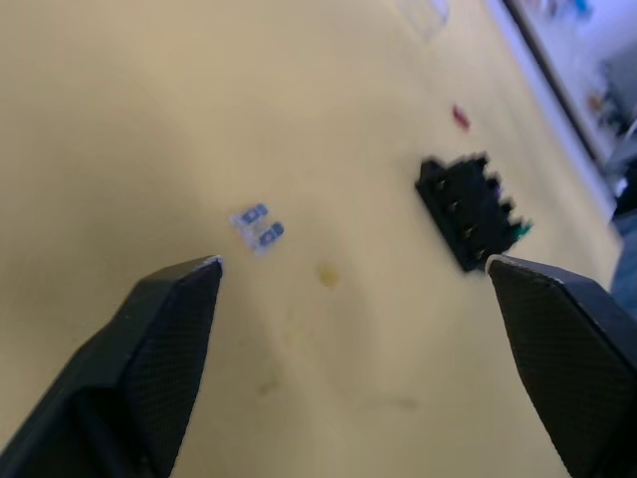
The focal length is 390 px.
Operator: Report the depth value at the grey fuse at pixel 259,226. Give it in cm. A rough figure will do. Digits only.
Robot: 14
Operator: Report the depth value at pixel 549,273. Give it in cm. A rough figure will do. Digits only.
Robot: 8
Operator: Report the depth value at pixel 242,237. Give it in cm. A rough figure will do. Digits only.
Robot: 14
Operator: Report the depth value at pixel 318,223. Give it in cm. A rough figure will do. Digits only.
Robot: 16
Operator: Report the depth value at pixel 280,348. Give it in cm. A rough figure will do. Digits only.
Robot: 13
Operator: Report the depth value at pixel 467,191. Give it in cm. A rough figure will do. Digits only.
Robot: 23
